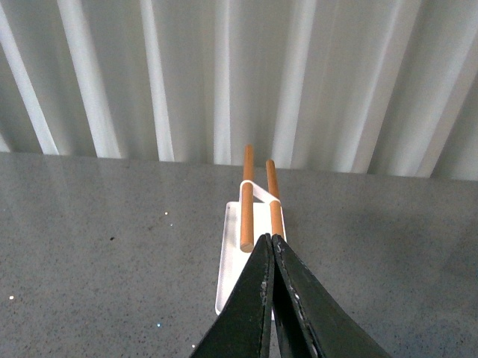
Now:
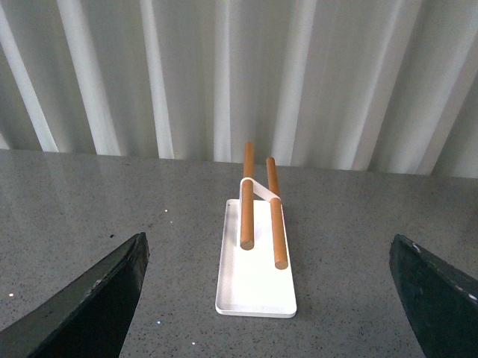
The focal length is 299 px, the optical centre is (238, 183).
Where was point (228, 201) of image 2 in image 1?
[228, 204]
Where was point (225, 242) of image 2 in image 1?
[225, 244]
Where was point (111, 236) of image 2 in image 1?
[111, 238]
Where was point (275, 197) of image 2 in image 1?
[274, 200]
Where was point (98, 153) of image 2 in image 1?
[98, 155]
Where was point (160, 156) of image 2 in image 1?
[161, 159]
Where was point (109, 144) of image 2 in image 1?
[109, 146]
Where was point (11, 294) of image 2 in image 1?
[11, 297]
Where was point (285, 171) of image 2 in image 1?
[285, 173]
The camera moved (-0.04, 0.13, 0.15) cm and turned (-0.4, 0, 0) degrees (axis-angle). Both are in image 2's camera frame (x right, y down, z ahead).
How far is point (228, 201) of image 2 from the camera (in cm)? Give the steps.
Match in image 1: (228, 204)
Lens distortion: small
Corrected for the turn = (228, 204) rotated by (0.4, 0, 0) degrees = (228, 202)
Shift in y = 202 - 201 = 1 px, too small to triangulate
Depth ≈ 60.1 cm
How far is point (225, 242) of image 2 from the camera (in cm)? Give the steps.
Match in image 1: (225, 244)
Lens distortion: small
Corrected for the turn = (225, 244) rotated by (0.4, 0, 0) degrees = (225, 242)
Shift in x = 225 - 225 = 0 px, too small to triangulate
Depth ≈ 50.5 cm
